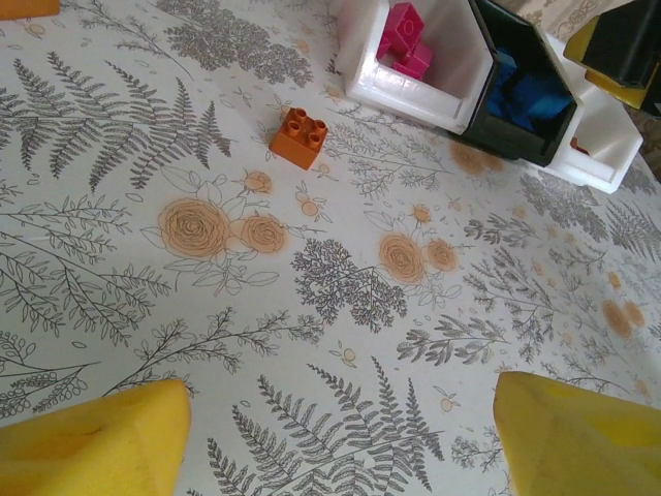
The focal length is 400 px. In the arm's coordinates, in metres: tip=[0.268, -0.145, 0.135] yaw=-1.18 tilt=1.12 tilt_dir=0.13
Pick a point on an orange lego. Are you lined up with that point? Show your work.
Orange lego: pixel (300, 138)
Where the gripper would land, going straight down: (217, 457)
Offset right in the picture: about 0.020 m
Offset up in the picture: about 0.196 m
Picture right, in the arm's axes = (cos(yaw), sin(yaw)) = (cos(-1.18), sin(-1.18)) = (0.381, -0.925)
Picture up, in the arm's axes = (-sin(yaw), cos(yaw)) = (0.925, 0.381)
Move = offset right * picture right + offset up * picture up = 0.020 * (0.381, -0.925) + 0.196 * (0.925, 0.381) = (0.189, 0.056) m
Target = tip + move = (0.268, -0.145) + (0.189, 0.056) = (0.457, -0.089) m
Distance to move = sqrt(0.189^2 + 0.056^2) = 0.197 m
Lined up (within 0.02 m)? 0.197 >= 0.02, so no
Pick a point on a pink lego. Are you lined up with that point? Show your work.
Pink lego: pixel (405, 26)
Where the gripper would land, going straight down: (217, 457)
Offset right in the picture: about 0.109 m
Offset up in the picture: about 0.373 m
Picture right, in the arm's axes = (cos(yaw), sin(yaw)) = (cos(-1.18), sin(-1.18)) = (0.381, -0.925)
Picture up, in the arm's axes = (-sin(yaw), cos(yaw)) = (0.925, 0.381)
Move = offset right * picture right + offset up * picture up = 0.109 * (0.381, -0.925) + 0.373 * (0.925, 0.381) = (0.387, 0.041) m
Target = tip + move = (0.268, -0.145) + (0.387, 0.041) = (0.655, -0.104) m
Distance to move = sqrt(0.387^2 + 0.041^2) = 0.389 m
Lined up (within 0.02 m)? 0.389 >= 0.02, so no
